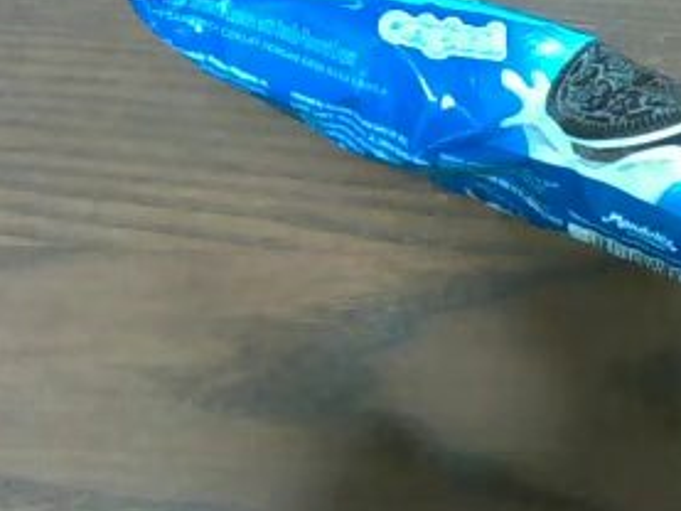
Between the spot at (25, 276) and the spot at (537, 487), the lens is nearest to the spot at (537, 487).
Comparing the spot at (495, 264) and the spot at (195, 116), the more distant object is the spot at (195, 116).
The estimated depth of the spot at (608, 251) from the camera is 20.7 centimetres.
